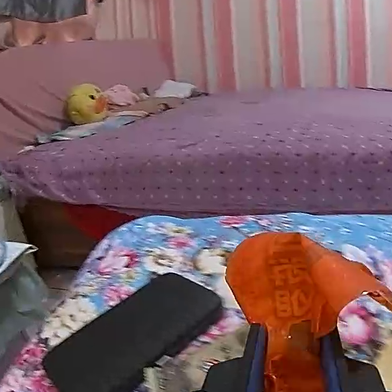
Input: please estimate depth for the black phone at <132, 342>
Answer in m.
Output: 0.26 m
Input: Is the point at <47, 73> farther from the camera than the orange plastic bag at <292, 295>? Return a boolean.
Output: True
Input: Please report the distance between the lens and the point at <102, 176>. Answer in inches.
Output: 45 in
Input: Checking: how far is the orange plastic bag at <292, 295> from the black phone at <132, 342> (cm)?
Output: 19 cm
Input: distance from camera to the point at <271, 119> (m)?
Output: 1.22 m
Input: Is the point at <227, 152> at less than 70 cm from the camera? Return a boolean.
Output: False
